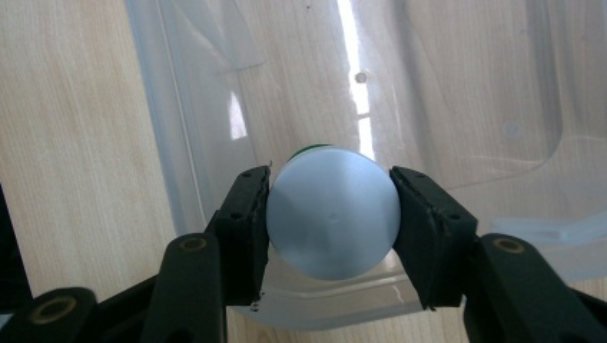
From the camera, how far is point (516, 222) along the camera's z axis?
180 mm

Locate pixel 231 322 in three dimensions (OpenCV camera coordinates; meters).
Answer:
(-0.043, 0.091, 0.186)

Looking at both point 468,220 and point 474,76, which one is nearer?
point 468,220

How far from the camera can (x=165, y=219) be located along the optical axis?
18.3 cm

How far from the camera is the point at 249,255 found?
7.6cm

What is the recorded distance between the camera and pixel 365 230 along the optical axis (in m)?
0.090

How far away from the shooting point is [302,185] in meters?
0.089

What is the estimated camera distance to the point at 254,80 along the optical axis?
0.574ft

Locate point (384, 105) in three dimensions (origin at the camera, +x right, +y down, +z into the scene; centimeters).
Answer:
(4.6, -3.8, 17.5)

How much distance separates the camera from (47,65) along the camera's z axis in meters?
0.176

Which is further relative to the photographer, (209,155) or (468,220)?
(209,155)

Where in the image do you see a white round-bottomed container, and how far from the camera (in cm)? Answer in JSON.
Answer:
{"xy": [331, 222], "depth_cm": 8.9}

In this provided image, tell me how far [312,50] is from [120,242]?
159 millimetres

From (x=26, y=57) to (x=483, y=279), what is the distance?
24.2 centimetres

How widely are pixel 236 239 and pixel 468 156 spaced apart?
15.4 centimetres

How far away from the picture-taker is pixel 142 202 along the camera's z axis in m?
0.182

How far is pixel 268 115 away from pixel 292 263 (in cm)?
10.5
